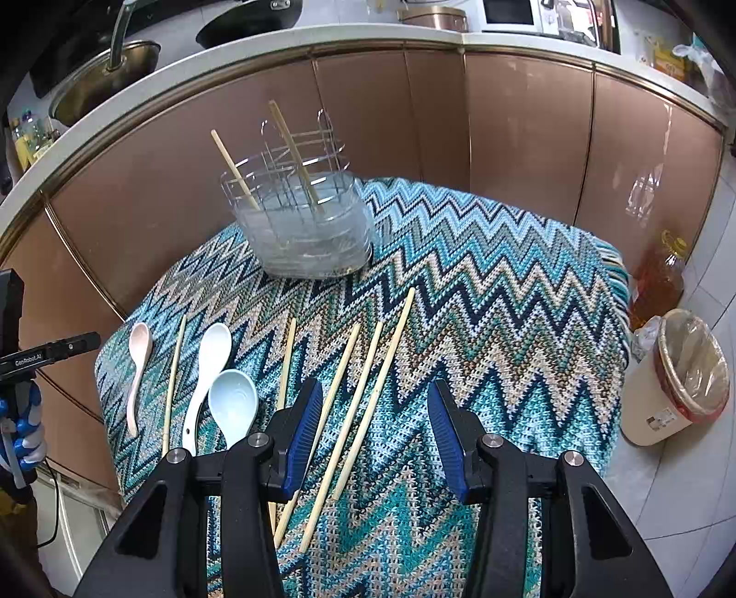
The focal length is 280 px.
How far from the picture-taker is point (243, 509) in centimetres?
4.9

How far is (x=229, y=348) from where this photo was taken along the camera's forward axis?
9.55 inches

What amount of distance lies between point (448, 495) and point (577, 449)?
0.309 ft

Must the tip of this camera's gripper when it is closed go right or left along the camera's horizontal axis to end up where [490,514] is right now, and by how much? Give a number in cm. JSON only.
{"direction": "right", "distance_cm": 2.6}

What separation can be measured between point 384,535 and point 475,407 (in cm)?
10.6

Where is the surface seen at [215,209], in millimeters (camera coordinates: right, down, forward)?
(-295, -192, 442)

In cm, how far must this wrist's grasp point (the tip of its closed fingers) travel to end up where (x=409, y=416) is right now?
7.2

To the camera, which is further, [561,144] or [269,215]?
[561,144]

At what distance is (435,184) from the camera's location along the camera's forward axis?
0.867 m

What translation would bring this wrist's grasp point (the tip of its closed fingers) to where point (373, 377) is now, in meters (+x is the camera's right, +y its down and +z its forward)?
(-0.002, 0.013, 0.085)

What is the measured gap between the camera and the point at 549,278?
251 millimetres

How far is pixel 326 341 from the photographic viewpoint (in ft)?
0.805

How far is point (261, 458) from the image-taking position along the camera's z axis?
0.228 feet

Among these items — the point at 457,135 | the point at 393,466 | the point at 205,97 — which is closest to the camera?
the point at 393,466

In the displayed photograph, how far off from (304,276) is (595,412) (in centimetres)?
30.1

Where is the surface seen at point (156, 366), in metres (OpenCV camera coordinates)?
(-0.256, 0.062, 0.256)

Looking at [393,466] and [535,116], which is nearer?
[393,466]

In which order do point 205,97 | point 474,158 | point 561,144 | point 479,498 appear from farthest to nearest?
1. point 474,158
2. point 561,144
3. point 205,97
4. point 479,498

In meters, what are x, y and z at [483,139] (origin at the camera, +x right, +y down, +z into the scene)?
(0.392, -0.626, 0.828)

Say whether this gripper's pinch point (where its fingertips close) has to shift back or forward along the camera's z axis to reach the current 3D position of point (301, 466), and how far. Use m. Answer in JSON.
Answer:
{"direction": "back", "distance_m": 0.051}

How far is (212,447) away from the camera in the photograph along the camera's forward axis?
0.616 ft

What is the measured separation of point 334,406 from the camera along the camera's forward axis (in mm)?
203

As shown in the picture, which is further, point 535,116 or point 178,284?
point 535,116

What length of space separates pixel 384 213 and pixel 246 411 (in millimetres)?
306

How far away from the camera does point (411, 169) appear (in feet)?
2.482

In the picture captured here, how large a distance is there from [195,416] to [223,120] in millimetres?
468
